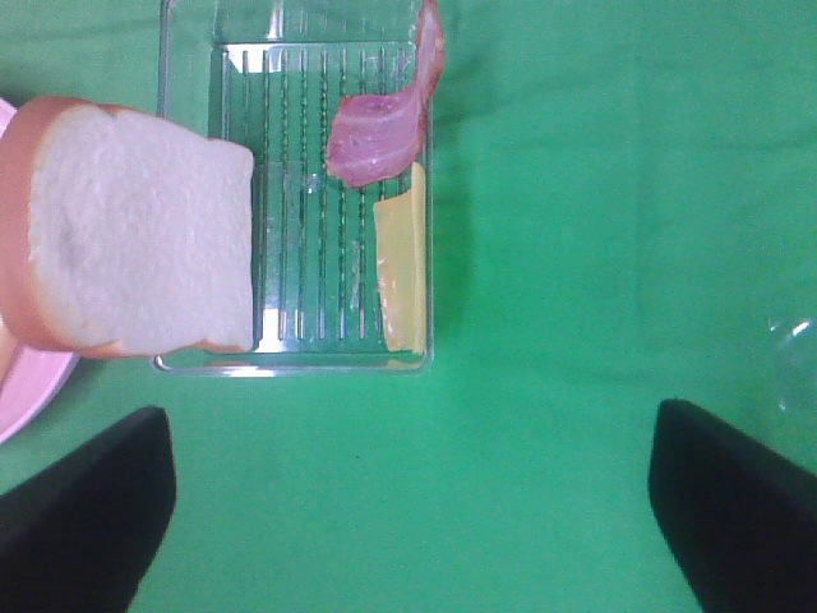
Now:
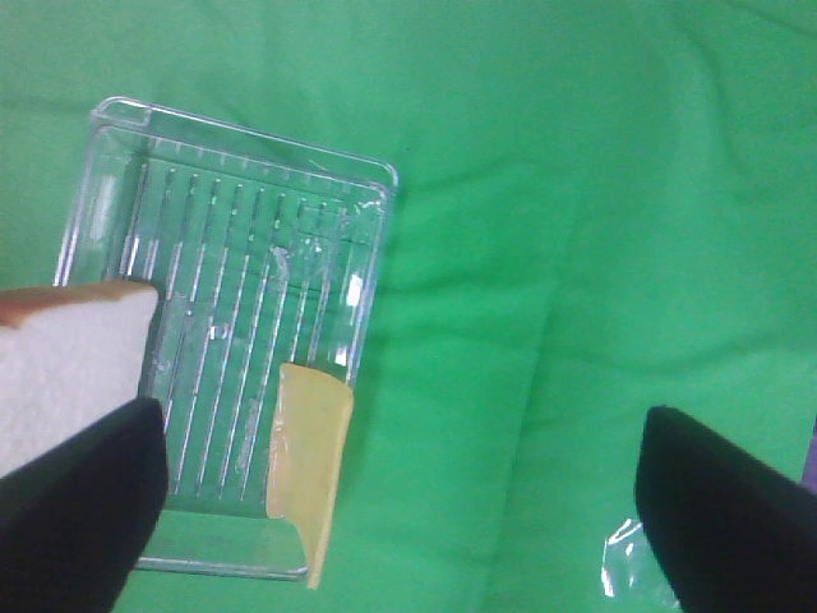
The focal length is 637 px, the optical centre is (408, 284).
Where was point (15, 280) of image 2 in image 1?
hidden
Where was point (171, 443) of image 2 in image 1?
[290, 293]
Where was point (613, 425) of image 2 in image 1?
[747, 213]
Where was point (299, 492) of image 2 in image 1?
[408, 311]
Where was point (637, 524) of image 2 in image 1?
[806, 320]
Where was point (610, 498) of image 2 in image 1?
[764, 294]
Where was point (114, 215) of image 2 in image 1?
[208, 99]
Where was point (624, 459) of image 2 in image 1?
[771, 248]
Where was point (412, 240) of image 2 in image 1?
[477, 64]
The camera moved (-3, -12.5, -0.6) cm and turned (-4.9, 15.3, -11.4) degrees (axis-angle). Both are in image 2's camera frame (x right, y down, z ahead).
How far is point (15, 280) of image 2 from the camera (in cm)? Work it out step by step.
Match in image 1: hidden, so can't triangulate
Depth by eye ≈ 30.2 cm
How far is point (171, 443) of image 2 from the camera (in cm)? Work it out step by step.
Match in image 1: (290, 293)
Lens distortion: small
With the camera's turn undone = (290, 293) rotated by (4.9, -15.3, 11.4) degrees = (107, 193)
Disparity in y = 193 - 443 = -250 px
Pixels from centre = 193 - 284 = -91 px
Depth = (focal length · move down - pixels from centre · move ahead) / disparity = (637 · (-12.5) - (-91) · (-0.6)) / (-250) = (-7962.5 - 54.6) / (-250) = -8017.1 / (-250) = 32.1 cm
